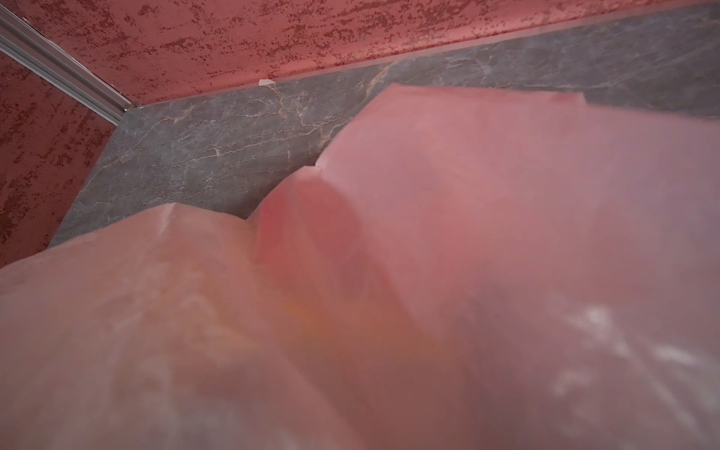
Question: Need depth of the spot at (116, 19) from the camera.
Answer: 0.302 meters

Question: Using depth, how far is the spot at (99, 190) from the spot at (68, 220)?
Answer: 0.055 meters

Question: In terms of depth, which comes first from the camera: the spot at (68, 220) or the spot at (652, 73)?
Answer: the spot at (652, 73)

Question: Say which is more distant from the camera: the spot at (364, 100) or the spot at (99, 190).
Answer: the spot at (99, 190)

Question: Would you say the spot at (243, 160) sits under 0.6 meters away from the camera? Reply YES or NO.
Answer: YES

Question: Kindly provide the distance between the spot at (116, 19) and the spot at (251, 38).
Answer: 0.166 meters

